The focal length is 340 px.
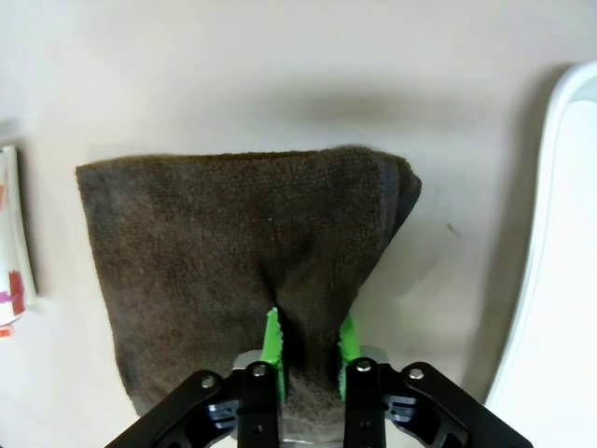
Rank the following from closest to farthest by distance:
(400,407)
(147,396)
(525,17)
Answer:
(400,407)
(525,17)
(147,396)

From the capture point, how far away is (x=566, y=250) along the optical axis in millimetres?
134

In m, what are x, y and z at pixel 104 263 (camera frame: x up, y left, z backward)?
(-0.018, 0.101, -0.158)

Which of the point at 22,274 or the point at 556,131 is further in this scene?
the point at 22,274

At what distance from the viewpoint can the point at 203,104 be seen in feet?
0.479

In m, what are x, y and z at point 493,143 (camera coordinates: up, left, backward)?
(0.039, -0.087, -0.132)

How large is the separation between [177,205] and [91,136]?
0.074 meters

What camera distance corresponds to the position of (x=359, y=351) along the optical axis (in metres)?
0.111

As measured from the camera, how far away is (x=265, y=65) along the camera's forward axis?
0.455ft

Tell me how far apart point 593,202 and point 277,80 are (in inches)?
6.61

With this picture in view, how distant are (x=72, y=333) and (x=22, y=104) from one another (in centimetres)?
16.0

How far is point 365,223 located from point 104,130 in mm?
141

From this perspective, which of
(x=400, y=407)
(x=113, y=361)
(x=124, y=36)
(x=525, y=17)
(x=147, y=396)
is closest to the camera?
(x=400, y=407)

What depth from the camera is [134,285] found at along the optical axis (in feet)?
0.515

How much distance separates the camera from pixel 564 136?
0.121 m

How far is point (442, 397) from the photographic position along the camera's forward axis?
7.9 centimetres

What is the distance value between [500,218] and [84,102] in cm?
22.2

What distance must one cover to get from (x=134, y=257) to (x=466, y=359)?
0.582 feet

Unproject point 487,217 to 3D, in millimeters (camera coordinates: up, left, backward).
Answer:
(5, -86, -140)

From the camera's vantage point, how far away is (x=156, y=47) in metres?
0.142

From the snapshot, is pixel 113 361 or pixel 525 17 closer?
pixel 525 17

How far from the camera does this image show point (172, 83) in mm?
146

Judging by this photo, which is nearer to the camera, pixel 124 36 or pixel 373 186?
pixel 373 186
